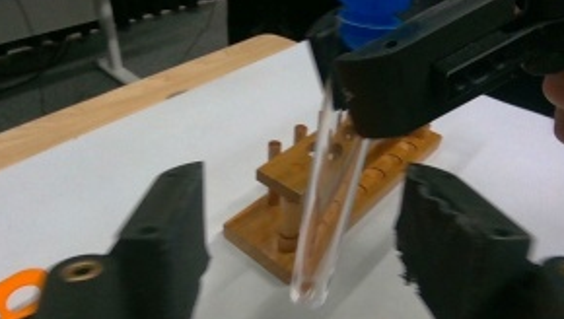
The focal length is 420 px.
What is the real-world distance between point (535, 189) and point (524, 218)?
1.93 inches

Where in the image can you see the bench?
(94, 170)

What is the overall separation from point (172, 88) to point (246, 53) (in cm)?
15.0

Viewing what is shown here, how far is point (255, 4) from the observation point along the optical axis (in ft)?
4.950

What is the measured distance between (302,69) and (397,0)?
0.484 meters

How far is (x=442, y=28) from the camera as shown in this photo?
3.69 inches

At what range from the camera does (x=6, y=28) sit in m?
1.512

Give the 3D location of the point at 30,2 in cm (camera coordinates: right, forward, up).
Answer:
(-92.3, 152.9, 57.3)

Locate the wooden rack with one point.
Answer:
(281,220)

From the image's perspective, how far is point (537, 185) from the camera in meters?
0.402

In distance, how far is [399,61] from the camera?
0.308ft

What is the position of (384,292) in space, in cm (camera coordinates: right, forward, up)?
(7.1, 29.5, -9.4)

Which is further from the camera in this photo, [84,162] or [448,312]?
[84,162]

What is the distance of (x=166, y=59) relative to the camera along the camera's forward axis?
2046 mm

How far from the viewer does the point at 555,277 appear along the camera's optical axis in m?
0.066

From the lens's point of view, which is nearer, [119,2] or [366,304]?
[366,304]

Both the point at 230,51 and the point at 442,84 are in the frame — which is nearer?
the point at 442,84

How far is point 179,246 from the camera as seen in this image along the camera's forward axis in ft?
0.256

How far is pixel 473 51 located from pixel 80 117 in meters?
0.483

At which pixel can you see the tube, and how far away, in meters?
(329,211), 0.127 meters
